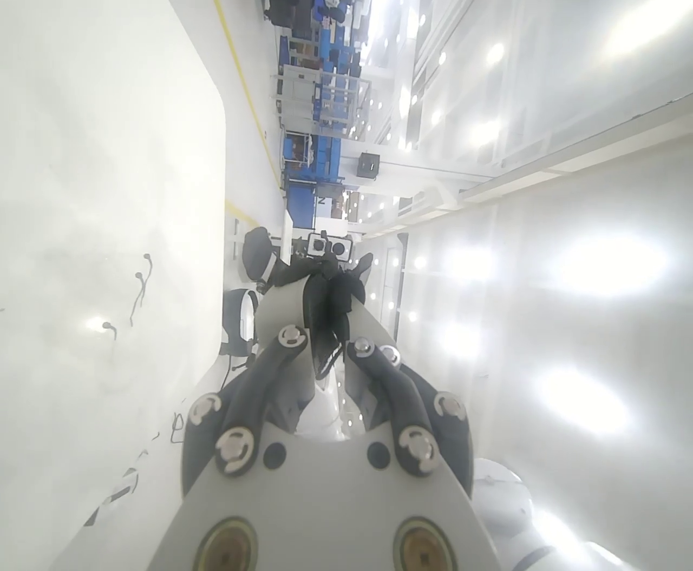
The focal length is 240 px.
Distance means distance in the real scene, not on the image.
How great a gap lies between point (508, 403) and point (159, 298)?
4.844 meters

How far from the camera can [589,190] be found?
11.046 feet

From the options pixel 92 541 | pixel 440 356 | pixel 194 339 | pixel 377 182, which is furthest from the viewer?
pixel 377 182

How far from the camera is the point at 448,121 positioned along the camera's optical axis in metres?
5.235

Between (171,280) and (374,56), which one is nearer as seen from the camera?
(171,280)

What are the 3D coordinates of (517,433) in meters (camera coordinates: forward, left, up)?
(3.566, -2.726, -2.223)

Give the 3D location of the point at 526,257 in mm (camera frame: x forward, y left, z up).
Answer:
(3890, -3113, 417)

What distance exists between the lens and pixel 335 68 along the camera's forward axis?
4840 millimetres

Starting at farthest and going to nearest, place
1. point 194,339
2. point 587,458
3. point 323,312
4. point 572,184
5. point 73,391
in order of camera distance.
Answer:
point 572,184, point 587,458, point 194,339, point 73,391, point 323,312

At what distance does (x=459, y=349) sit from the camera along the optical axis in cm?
456.6

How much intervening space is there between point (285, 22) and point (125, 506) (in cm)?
530.5

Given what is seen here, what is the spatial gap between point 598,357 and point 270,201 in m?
5.335

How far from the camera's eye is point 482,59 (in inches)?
178.69

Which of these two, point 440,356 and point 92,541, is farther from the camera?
point 440,356

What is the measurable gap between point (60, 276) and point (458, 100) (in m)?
6.691

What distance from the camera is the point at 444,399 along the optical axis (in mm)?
74

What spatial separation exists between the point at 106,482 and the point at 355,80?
6.378m

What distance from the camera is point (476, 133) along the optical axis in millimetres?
4759

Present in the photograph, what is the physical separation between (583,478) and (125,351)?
189.64 inches

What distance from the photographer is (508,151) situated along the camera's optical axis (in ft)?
14.367

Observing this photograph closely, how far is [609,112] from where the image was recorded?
319.7 centimetres

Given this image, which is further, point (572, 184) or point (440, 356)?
point (440, 356)

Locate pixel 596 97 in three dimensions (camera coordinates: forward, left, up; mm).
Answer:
(3303, -3603, 2555)
